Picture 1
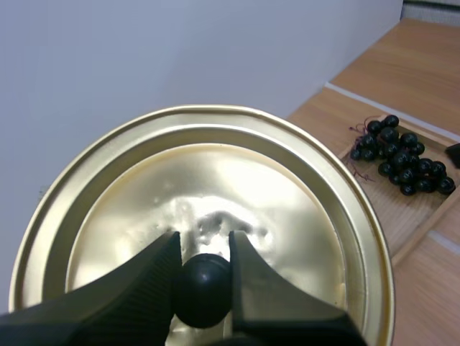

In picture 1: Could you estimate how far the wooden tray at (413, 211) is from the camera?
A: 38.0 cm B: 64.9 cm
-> A: 38.0 cm
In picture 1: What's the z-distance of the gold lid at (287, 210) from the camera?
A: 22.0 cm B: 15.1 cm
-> B: 15.1 cm
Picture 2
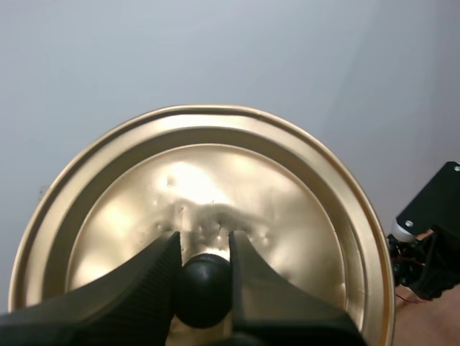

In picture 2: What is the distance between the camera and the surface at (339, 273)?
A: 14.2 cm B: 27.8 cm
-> A: 14.2 cm
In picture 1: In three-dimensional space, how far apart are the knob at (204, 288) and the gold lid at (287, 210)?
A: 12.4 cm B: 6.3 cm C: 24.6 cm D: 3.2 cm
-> B: 6.3 cm
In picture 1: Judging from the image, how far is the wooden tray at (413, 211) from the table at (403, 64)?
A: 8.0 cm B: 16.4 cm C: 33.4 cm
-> C: 33.4 cm
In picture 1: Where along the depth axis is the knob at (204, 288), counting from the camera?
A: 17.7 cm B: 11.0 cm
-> B: 11.0 cm
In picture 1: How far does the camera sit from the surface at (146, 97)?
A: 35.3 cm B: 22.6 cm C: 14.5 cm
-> A: 35.3 cm
